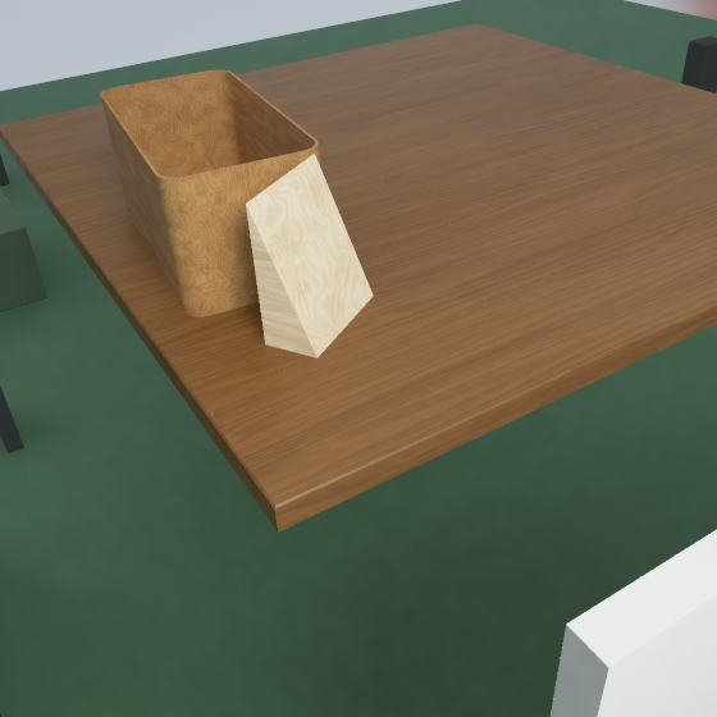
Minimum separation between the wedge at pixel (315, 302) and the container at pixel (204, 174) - 0.5 cm
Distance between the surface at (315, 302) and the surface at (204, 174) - 16.1 cm
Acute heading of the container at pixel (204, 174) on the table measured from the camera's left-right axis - 65°
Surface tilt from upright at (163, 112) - 0°
